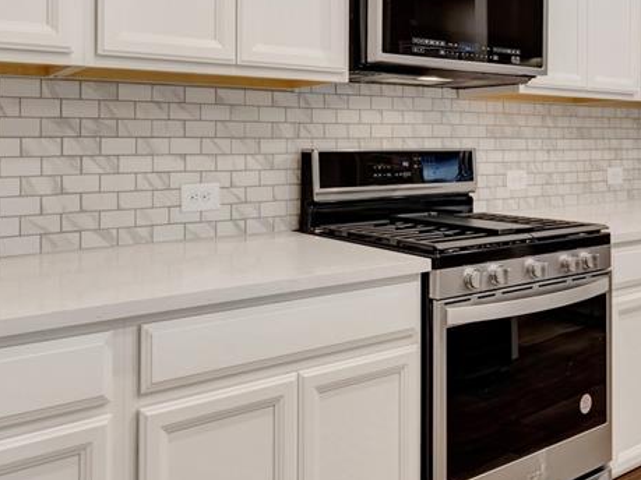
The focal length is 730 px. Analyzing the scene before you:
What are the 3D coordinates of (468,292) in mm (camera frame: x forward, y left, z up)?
(1934, -384, -127)

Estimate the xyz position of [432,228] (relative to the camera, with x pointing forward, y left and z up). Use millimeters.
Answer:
(2291, -348, 46)

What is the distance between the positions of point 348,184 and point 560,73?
3.12 ft

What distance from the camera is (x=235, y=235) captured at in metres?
2.26

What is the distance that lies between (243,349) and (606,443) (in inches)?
55.2

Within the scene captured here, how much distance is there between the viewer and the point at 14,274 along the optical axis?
5.48ft

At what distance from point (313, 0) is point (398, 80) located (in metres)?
0.50

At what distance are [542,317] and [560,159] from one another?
134cm

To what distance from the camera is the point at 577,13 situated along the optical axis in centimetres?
269

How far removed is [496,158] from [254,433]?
1753 millimetres

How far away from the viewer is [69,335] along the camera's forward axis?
54.6 inches

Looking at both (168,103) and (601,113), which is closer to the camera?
(168,103)

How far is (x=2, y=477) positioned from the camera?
1352mm

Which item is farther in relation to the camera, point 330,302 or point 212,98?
point 212,98

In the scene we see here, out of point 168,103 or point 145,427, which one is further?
point 168,103

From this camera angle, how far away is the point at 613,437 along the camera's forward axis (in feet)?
8.27

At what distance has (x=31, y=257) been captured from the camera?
1.88 m

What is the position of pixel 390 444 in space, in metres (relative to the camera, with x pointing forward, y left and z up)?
(1.88, -0.17, -0.49)

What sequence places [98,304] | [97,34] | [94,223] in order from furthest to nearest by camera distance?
[94,223], [97,34], [98,304]

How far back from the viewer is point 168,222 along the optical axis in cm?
214

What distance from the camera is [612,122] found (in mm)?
3512

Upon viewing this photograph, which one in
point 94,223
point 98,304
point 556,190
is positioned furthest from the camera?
point 556,190

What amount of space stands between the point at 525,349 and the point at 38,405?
4.31 ft
